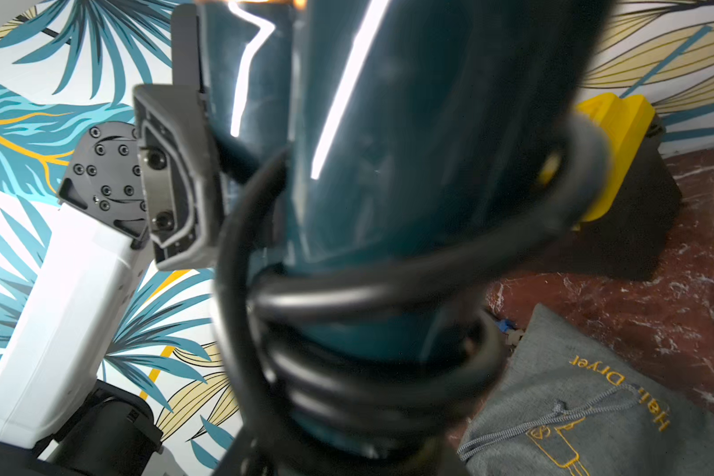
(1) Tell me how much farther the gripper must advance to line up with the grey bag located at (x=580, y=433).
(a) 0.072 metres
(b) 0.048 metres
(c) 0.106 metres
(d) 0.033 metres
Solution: c
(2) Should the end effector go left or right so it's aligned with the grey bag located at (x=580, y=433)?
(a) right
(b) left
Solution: a
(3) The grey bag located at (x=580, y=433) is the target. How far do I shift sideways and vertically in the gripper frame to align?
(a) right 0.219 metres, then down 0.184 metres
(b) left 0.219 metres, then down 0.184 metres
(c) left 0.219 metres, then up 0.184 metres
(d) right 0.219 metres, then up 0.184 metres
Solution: a
